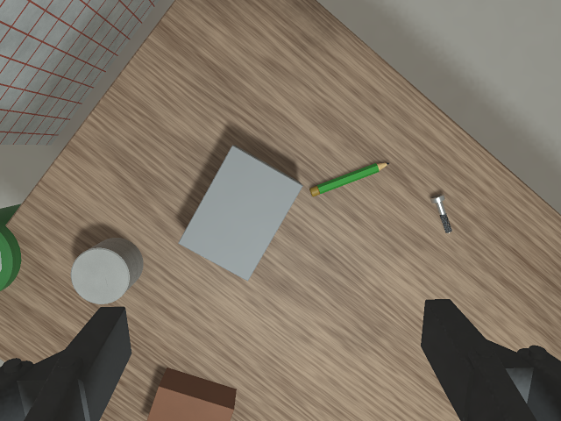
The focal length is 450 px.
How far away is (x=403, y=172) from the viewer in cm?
50.3

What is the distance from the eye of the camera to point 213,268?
511mm

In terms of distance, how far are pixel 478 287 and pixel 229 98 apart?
1.159 feet

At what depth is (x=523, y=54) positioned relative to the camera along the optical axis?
52.53 inches

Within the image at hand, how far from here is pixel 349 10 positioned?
4.268ft

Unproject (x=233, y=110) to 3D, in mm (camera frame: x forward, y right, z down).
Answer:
(488, -50, -107)

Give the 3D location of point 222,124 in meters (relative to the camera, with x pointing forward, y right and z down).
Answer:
(0.490, -0.063, -0.093)

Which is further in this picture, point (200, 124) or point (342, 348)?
point (342, 348)

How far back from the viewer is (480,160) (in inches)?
19.87

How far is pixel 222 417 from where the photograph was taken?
0.49 m

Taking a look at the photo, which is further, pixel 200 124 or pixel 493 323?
pixel 493 323

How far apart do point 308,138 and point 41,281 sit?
33.7cm

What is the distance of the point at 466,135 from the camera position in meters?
0.50

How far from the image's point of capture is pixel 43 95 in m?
1.08

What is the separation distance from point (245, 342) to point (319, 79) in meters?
0.31

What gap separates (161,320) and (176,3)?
0.34m
